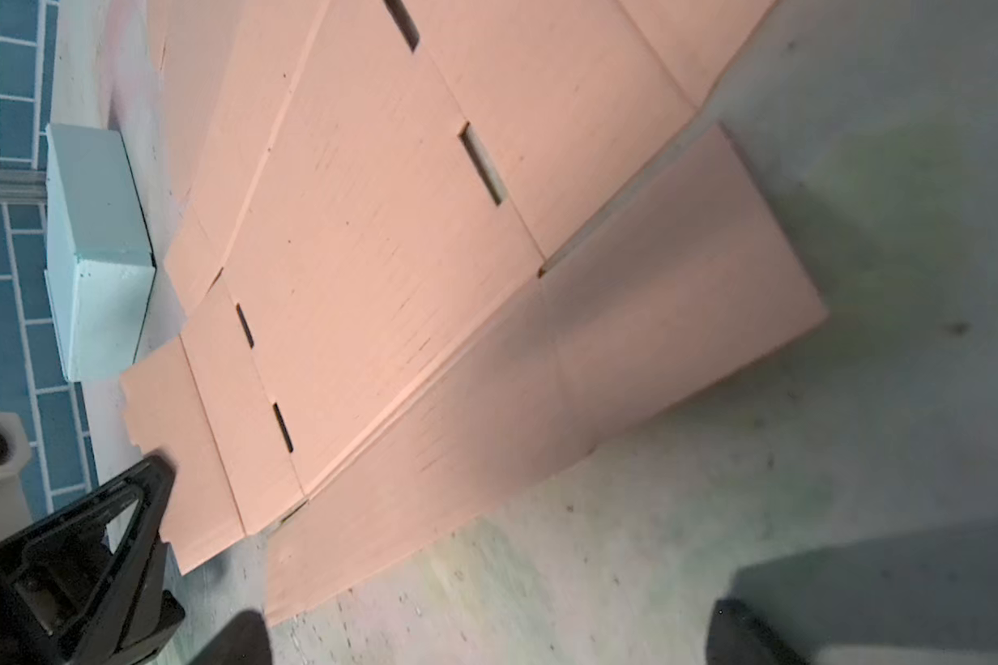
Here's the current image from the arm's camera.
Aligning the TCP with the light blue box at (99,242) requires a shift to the left.
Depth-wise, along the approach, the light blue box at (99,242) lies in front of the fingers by 26.8 cm.
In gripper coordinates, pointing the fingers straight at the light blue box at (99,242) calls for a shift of 23.7 cm to the left and 2.6 cm down.
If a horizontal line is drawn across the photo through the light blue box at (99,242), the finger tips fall below it.
